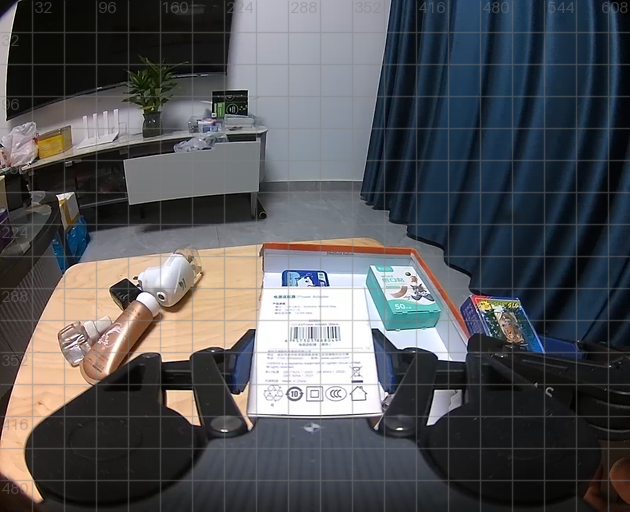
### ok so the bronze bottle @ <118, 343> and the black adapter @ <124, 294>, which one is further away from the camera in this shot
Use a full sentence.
Between the bronze bottle @ <118, 343> and the black adapter @ <124, 294>, the more distant from the lens is the black adapter.

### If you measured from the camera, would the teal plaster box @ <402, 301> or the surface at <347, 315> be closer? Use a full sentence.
Comparing the teal plaster box @ <402, 301> with the surface at <347, 315>, the nearer to the camera is the surface at <347, 315>.

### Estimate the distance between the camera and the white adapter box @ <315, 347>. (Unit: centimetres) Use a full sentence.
The picture puts the white adapter box @ <315, 347> at a depth of 13.5 cm.

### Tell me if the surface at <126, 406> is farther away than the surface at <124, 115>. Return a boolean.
false

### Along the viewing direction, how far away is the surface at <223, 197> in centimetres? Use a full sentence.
The camera sees the surface at <223, 197> at a depth of 168.3 cm.

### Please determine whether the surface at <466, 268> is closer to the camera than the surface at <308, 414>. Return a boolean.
false

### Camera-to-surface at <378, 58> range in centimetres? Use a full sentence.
In camera coordinates, the surface at <378, 58> has a depth of 144.0 cm.

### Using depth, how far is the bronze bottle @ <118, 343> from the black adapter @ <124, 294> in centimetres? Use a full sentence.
The straight-line distance between the bronze bottle @ <118, 343> and the black adapter @ <124, 294> is 8.9 cm.

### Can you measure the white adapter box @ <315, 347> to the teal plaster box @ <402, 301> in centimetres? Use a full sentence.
A straight line from the white adapter box @ <315, 347> to the teal plaster box @ <402, 301> would be 24.4 cm long.

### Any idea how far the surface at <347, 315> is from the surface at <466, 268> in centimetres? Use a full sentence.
In the real scene, the surface at <347, 315> and the surface at <466, 268> are separated by 127.9 cm, point to point.

